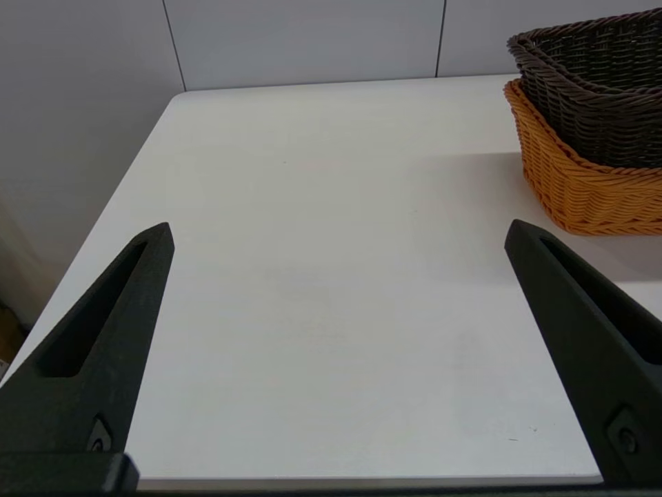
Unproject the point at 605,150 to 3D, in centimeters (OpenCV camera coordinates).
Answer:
(21.9, -7.8, 36.2)

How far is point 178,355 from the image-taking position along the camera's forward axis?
1.079 ft

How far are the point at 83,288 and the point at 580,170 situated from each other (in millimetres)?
419

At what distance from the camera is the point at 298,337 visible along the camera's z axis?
33.9cm

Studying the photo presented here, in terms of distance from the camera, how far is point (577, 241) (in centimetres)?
40.9

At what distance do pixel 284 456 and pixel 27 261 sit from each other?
36.39 inches

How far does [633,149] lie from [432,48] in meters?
0.41

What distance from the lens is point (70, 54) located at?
0.66m

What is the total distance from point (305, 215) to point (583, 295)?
1.228 feet

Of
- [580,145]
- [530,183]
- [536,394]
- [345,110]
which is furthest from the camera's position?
[345,110]

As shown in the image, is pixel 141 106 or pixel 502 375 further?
pixel 141 106

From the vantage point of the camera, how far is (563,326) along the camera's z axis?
9.7 cm

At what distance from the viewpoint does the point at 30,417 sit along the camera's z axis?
0.208 feet

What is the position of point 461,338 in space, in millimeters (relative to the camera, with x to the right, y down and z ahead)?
(97, 68, 336)

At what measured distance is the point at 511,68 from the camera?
2.349 feet

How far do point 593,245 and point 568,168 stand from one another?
0.09 metres

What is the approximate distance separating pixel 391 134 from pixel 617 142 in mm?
274

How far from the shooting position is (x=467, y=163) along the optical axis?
52.2 cm

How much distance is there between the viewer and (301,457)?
0.27m

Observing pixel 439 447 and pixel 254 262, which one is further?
pixel 254 262

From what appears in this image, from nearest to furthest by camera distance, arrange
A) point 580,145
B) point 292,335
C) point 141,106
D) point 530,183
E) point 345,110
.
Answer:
1. point 292,335
2. point 580,145
3. point 530,183
4. point 345,110
5. point 141,106

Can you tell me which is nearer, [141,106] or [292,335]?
[292,335]

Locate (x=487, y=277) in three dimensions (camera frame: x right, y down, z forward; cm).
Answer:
(13.3, 2.5, 38.5)
